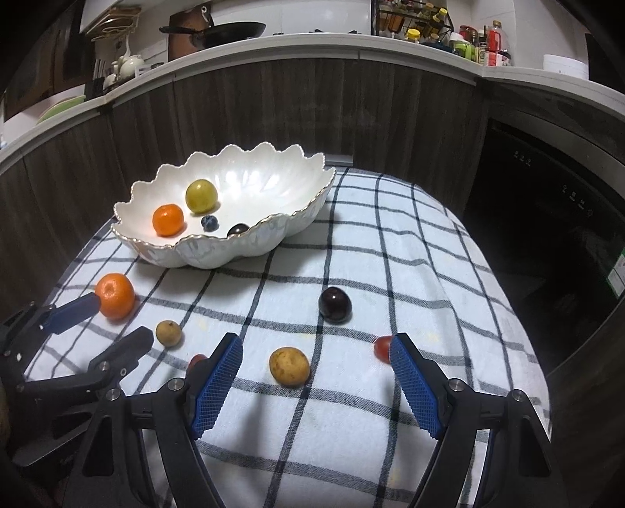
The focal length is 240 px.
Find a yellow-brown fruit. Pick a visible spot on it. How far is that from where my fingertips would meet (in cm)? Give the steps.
Where the fingertips would meet: pixel (317, 335), depth ≈ 12.9 cm
Yellow-brown fruit: pixel (290, 365), depth ≈ 14.1 cm
Ahead = object depth - fingertip depth = 14.1 - 12.9 = 1.2 cm
Right of the fingertips ≈ -1.7 cm
Down from the fingertips ≈ 2.3 cm
Total distance = √(ahead² + right² + down²) = √(1.2² + (-1.7)² + 2.3²) = 3.1 cm
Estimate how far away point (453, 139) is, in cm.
57.0
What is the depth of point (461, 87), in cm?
44.8
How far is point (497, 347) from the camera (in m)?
0.152
